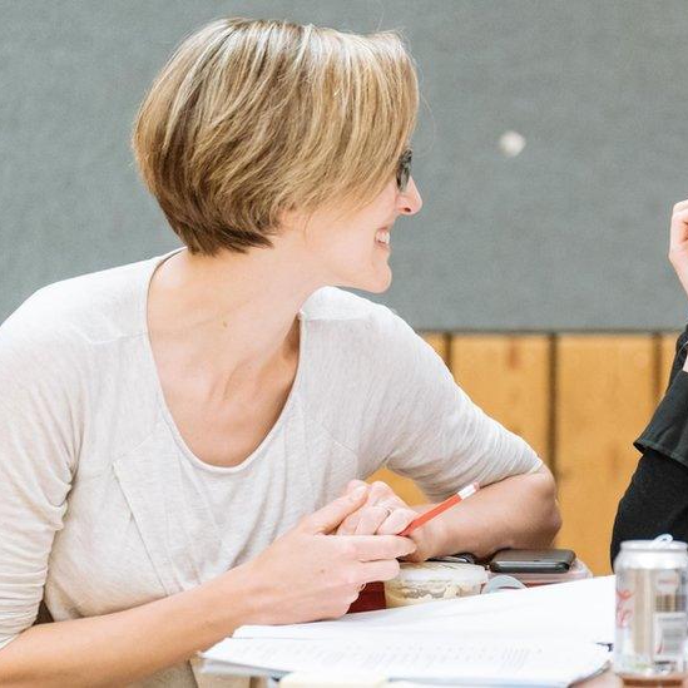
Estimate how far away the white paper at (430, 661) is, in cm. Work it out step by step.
Opposite edges: (203, 653), (608, 661)
Real size ≈ 33.2 cm
Apparent size = √((608 - 203)² + (661 - 653)²) = 405 px
Focal length ≈ 3630 px
Distance = focal length · real size / apparent size = 3630 · 33.2 / 405 = 297.6 cm
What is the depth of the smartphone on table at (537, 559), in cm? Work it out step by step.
Opposite edges: (488, 562), (576, 560)
Real size ≈ 8.3 cm
Apparent size = √((576 - 488)² + (562 - 560)²) = 88 px
Distance = focal length · real size / apparent size = 3630 · 8.3 / 88 = 342.4 cm
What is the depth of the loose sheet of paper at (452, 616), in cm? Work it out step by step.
Opposite edges: (238, 638), (616, 597)
Real size ≈ 33.0 cm
Apparent size = √((616 - 238)² + (638 - 597)²) = 380 px
Distance = focal length · real size / apparent size = 3630 · 33.0 / 380 = 315.2 cm
